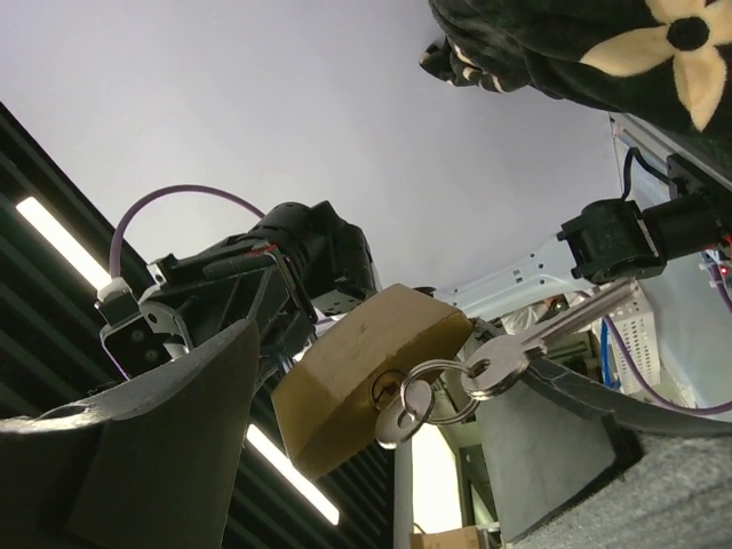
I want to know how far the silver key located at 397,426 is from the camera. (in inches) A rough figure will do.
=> approx. 5 in
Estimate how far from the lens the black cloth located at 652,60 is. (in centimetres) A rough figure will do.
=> approx. 38 cm
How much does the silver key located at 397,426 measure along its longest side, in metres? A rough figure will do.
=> approx. 0.02 m
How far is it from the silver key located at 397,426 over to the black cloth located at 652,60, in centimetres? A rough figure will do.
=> approx. 42 cm
